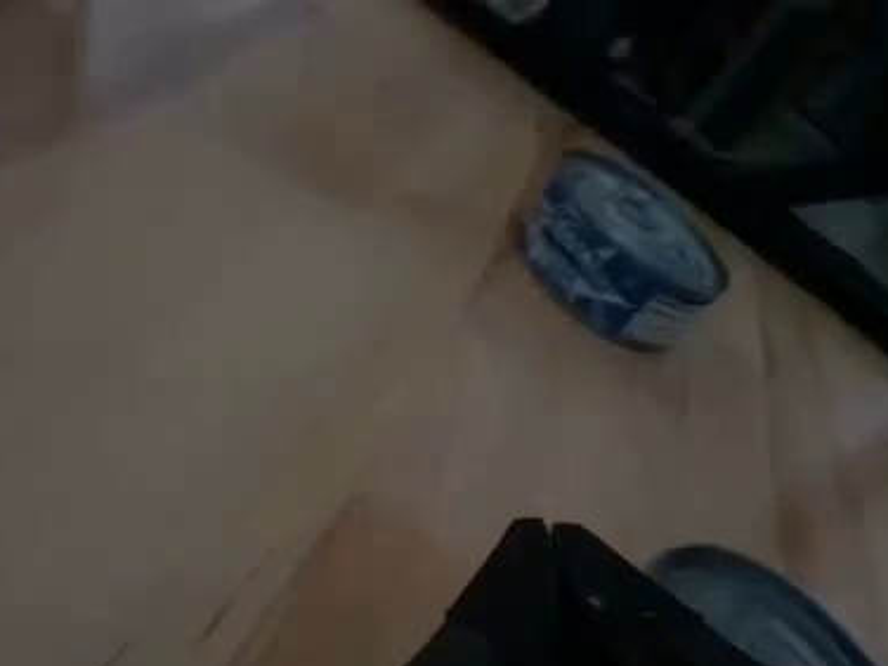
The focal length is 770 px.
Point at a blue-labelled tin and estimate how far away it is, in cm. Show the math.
Position in the image: (619, 258)
Endpoints: (549, 188), (689, 321)
Apparent size = sqrt((689 - 549)^2 + (321 - 188)^2) = 193 px
Real size ≈ 7.3 cm
Distance from the camera = focal length * real size / apparent size = 770 * 7.3 / 193 = 29.1 cm
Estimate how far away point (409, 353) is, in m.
0.22
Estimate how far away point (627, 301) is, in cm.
27.9
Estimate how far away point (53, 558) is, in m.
0.13
